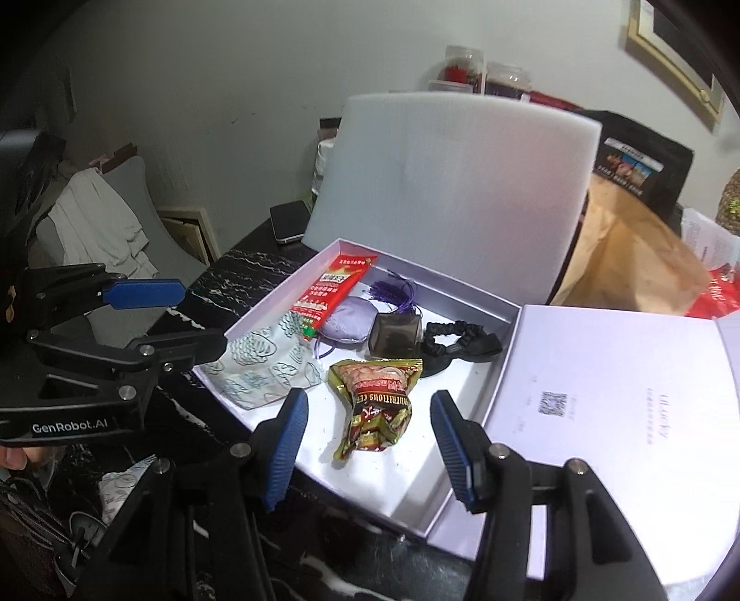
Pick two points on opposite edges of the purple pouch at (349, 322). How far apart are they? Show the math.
Real size ≈ 4.1 cm
Endpoints: (330, 316), (370, 330)
Apparent size = sqrt((370 - 330)^2 + (330 - 316)^2) = 42 px
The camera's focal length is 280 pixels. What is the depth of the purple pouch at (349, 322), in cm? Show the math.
Distance = focal length * real size / apparent size = 280 * 4.1 / 42 = 27.3 cm
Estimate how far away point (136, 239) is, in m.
0.672
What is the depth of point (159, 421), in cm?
22.8
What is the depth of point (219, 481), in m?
0.060
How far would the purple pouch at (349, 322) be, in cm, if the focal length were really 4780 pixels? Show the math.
Distance = focal length * real size / apparent size = 4780 * 4.1 / 42 = 466.6 cm
